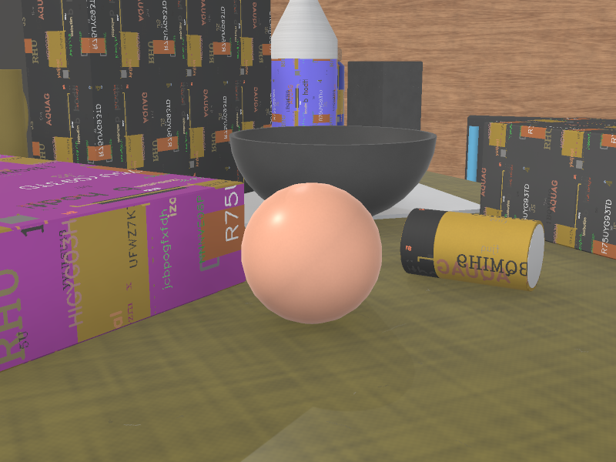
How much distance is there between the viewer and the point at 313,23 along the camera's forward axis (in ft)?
2.24

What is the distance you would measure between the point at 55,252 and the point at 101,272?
2.4cm

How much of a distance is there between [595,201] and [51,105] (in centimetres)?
32.5

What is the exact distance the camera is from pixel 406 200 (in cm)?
57.0

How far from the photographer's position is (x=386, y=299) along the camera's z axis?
342 mm

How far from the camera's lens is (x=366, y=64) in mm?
3459

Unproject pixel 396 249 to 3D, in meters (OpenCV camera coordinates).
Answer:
(0.050, 0.011, 0.432)

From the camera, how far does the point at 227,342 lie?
0.29 meters

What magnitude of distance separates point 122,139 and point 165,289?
18.2cm

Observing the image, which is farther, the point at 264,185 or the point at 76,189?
the point at 264,185

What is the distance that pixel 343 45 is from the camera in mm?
4173

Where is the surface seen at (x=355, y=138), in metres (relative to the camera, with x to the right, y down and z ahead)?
(0.036, -0.070, 0.576)

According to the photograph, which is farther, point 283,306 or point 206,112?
point 206,112

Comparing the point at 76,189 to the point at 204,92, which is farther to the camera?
the point at 204,92

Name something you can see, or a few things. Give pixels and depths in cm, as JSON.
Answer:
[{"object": "battery", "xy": [473, 248], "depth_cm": 35.0}, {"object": "mug", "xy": [13, 114], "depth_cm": 70.8}]

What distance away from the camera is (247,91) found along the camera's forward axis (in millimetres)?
585

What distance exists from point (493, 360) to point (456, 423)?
5.3 cm

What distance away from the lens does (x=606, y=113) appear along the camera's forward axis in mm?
3692
